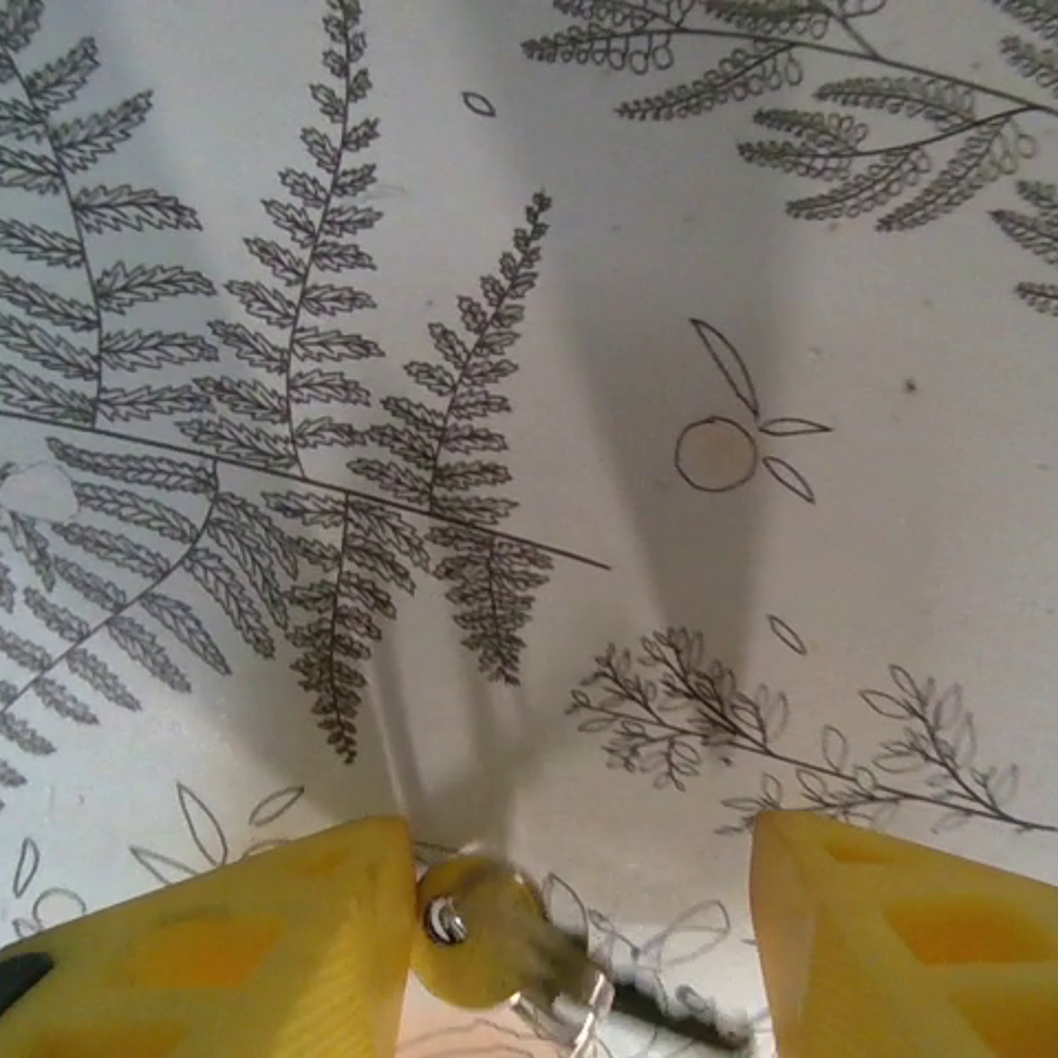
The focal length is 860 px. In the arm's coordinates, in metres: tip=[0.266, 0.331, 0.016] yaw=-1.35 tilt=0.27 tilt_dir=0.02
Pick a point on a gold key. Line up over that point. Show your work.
Gold key: pixel (481, 926)
Spot straight below the gripper: (583, 838)
Error right in the picture ~ -0.012 m
Error up in the picture ~ -0.010 m
Picture right, in the arm's axes = (cos(yaw), sin(yaw)) = (cos(-1.35), sin(-1.35)) = (0.219, -0.976)
Picture up, in the arm's axes = (-sin(yaw), cos(yaw)) = (0.976, 0.219)
Move = error right * picture right + error up * picture up = -0.012 * (0.219, -0.976) + (-0.010) * (0.976, 0.219) = (-0.012, 0.010) m
New position = tip + move = (0.266, 0.331) + (-0.012, 0.010) = (0.254, 0.341) m
Distance to move = sqrt((-0.012)**2 + 0.010**2) = 0.016 m
Lined up before moving (within 0.02 m)? 0.016 < 0.02, so yes
